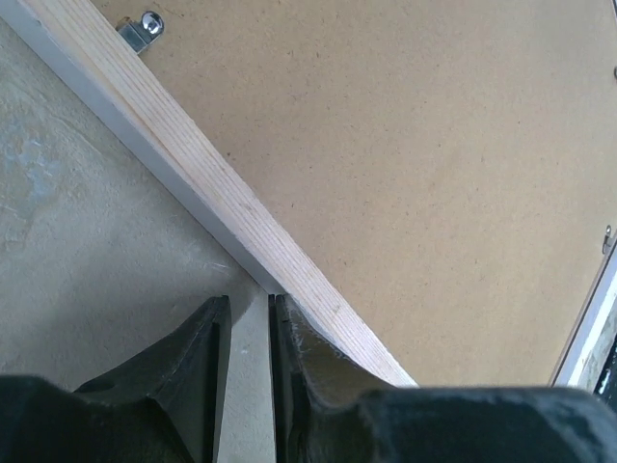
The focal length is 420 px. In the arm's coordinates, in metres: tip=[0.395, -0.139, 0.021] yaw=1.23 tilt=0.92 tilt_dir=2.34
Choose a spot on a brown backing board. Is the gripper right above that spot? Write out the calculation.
Brown backing board: pixel (426, 129)
Where the gripper would land: (239, 301)
Error right in the image ~ 0.100 m
Error up in the image ~ 0.076 m
Image right, in the arm's axes = (cos(yaw), sin(yaw)) = (cos(1.23), sin(1.23)) = (0.334, 0.942)
Image up, in the arm's axes = (-sin(yaw), cos(yaw)) = (-0.942, 0.334)
Move = error right * image right + error up * image up = 0.100 * (0.334, 0.942) + 0.076 * (-0.942, 0.334) = (-0.038, 0.120) m
New position = tip + move = (0.395, -0.139) + (-0.038, 0.120) = (0.357, -0.019) m
Distance to move = sqrt((-0.038)**2 + 0.120**2) = 0.126 m
Lined up (within 0.02 m)? 0.126 >= 0.02, so no
